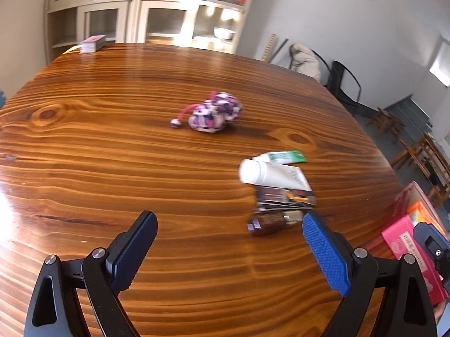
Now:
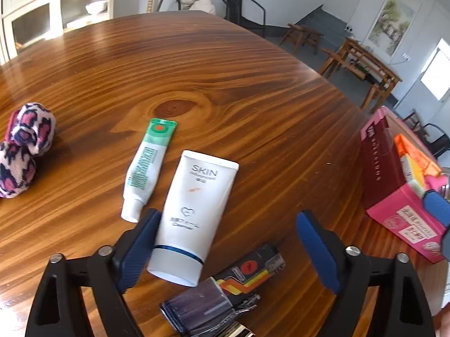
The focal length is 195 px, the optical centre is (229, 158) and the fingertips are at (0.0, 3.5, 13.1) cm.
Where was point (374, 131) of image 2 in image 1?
[403, 195]
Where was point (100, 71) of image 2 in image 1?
[251, 97]
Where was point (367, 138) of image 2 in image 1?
[397, 199]
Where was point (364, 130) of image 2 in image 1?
[397, 195]
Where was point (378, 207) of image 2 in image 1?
[388, 230]
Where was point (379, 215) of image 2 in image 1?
[389, 237]
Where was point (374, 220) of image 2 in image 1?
[385, 241]
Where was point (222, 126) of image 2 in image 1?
[319, 157]
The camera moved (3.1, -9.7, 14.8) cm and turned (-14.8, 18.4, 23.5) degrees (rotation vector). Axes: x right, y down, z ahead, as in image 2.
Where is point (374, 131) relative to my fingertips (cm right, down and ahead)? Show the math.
Same point in image 1: (403, 195)
Lens distortion: too large to triangulate
Depth: about 21.7 cm
Right of the camera: about 20.6 cm
Down from the camera: about -3.7 cm
From the fingertips = (right, down, depth) - fingertips = (20.6, -3.7, 21.7) - (0.0, 3.5, 13.1) = (20.6, -7.2, 8.6) cm
Between the fingers? no
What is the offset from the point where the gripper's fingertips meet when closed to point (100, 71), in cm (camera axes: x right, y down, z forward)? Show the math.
Same point in image 1: (251, 97)
Lens distortion: too large to triangulate
Depth: about 20.2 cm
Right of the camera: about -17.5 cm
Down from the camera: about -11.9 cm
From the fingertips = (right, down, depth) - fingertips = (-17.5, -11.9, 20.2) - (0.0, 3.5, 13.1) = (-17.5, -15.4, 7.1) cm
Between the fingers? no
